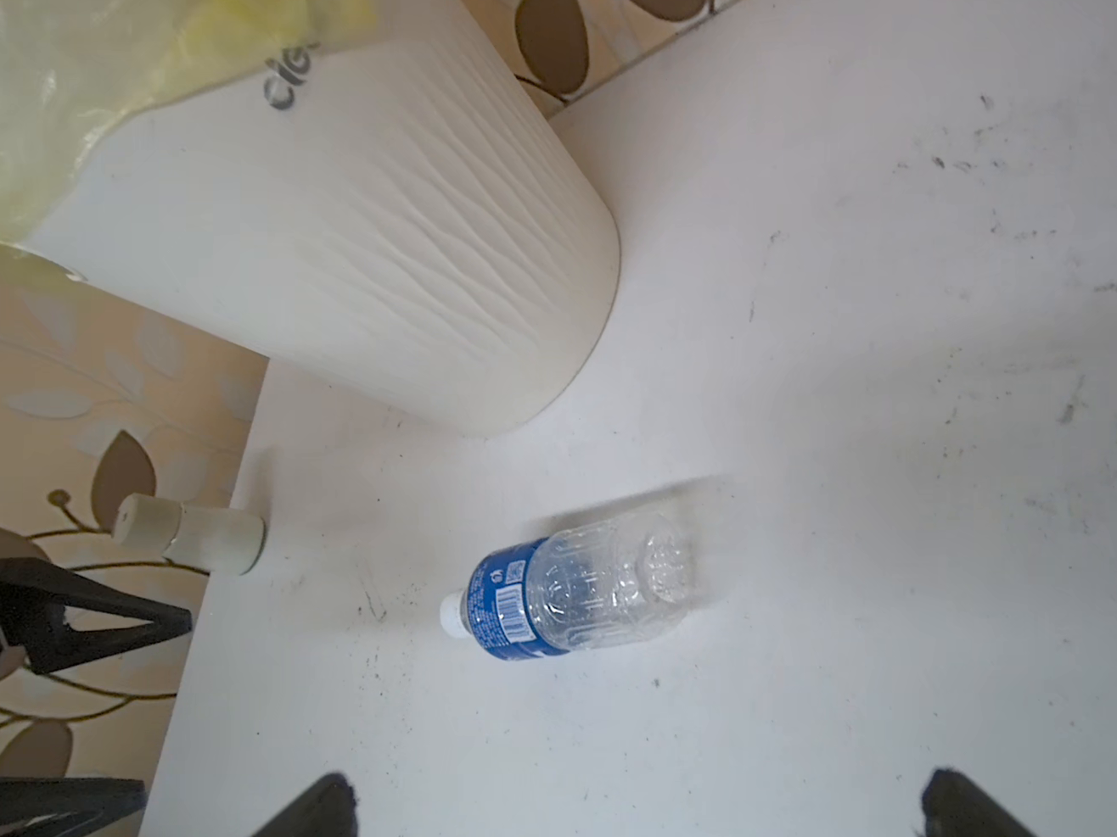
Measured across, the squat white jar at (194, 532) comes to 6cm.
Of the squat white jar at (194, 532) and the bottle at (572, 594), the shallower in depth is the bottle.
